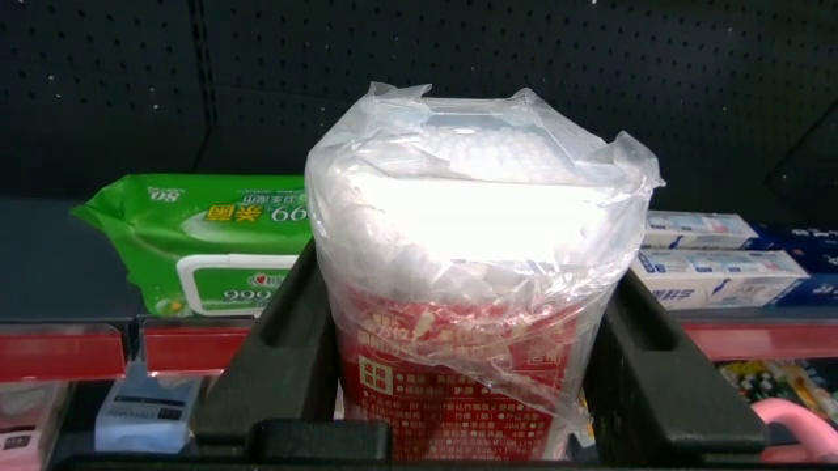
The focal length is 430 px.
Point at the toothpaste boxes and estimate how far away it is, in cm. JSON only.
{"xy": [733, 262], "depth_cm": 42.7}
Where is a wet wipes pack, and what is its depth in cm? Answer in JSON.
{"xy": [195, 247], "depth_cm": 25.1}
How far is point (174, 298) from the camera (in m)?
0.283
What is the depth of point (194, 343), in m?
0.308
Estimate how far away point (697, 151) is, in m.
0.652
